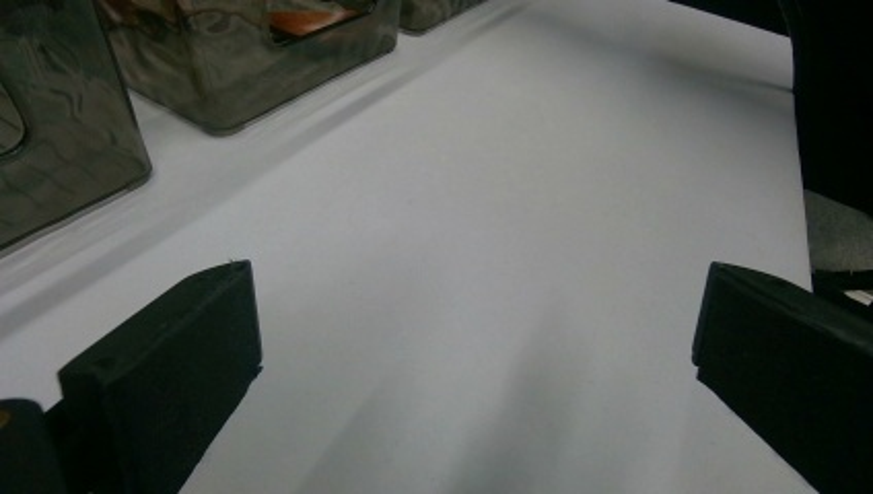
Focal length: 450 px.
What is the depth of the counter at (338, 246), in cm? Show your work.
Physical size ≈ 33.2 cm
Edge pixels: (25, 246), (804, 246)
Size in the image = 804 − 25 = 779 px
Depth = focal length × physical size / size in the image = 450 × 33.2 / 779 = 19.2 cm
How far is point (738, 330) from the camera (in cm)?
7.0
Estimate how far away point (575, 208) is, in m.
0.213
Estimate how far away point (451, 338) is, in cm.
15.4
